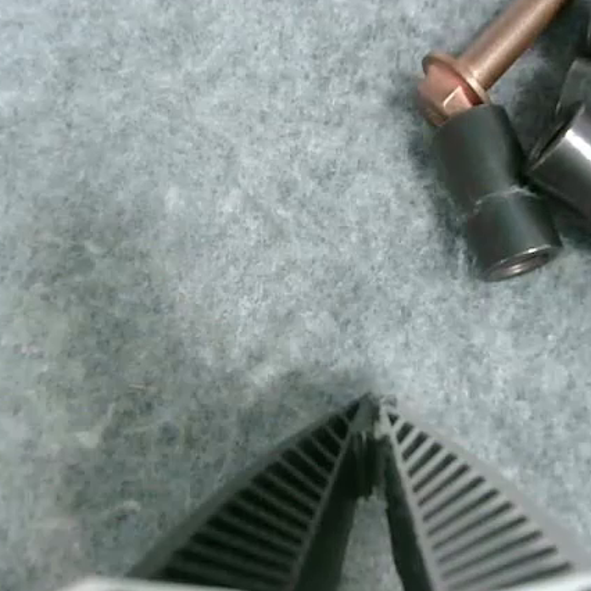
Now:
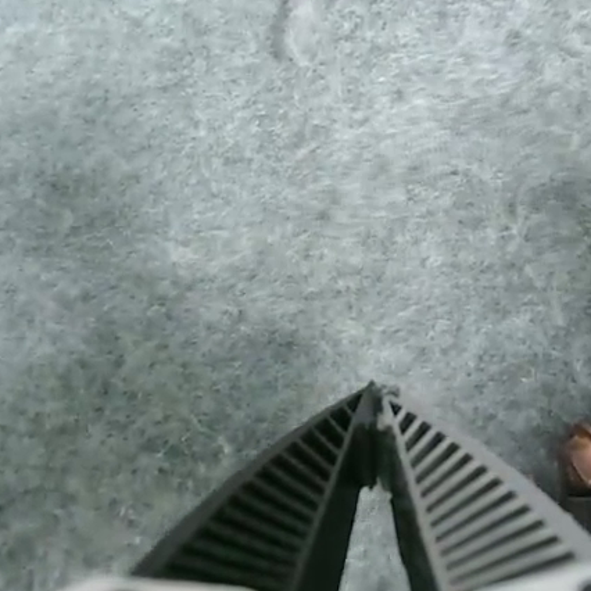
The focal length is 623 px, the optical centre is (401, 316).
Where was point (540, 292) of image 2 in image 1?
out of view
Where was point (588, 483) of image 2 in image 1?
[449, 113]
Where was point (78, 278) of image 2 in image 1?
out of view
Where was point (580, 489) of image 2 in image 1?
[446, 123]
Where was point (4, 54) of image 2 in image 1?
out of view
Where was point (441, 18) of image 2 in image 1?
out of view
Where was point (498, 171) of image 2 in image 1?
out of view
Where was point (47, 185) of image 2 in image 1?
out of view
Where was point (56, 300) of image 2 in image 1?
out of view
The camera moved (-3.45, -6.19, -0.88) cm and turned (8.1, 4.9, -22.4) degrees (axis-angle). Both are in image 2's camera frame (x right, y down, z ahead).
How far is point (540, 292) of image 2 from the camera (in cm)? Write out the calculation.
Same point in image 1: out of view, so can't triangulate
Estimated depth ≈ 18.1 cm
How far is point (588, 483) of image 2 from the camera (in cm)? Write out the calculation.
Same point in image 1: (449, 113)
Lens distortion: small
Without the rotation = (449, 113) rotated by (-8.1, -4.9, 22.4) degrees = (450, 228)
Disparity in y = 228 - 483 = -255 px
Pixels from centre = 228 - 316 = -88 px
Depth = (focal length · move down - pixels from centre · move ahead) / disparity = (623 · (-6.19) - (-88) · (-0.88)) / (-255) = (-3856.37 - 77.44) / (-255) = -3933.81 / (-255) = 15.4 cm
